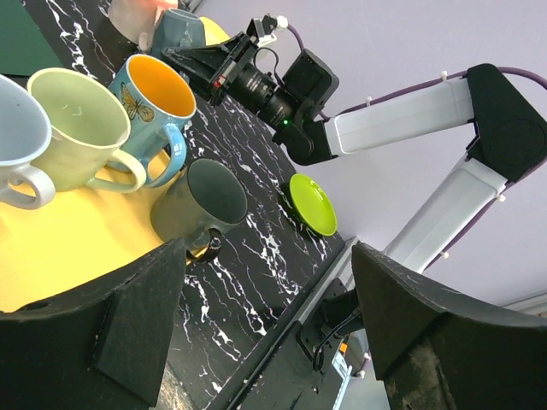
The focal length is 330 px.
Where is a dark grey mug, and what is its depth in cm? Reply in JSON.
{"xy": [203, 204], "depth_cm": 36.0}
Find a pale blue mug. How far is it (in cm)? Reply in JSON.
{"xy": [152, 85], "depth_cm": 39.1}
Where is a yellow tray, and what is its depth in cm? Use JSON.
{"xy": [57, 247], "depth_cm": 30.9}
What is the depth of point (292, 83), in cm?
47.3
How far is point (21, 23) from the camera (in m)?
0.411
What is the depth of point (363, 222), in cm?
82.3
